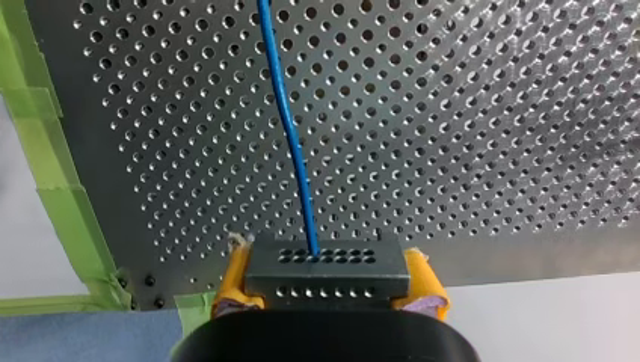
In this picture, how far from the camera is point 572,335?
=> 505 mm.
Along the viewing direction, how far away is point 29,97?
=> 363 mm.
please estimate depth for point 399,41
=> 341 mm.
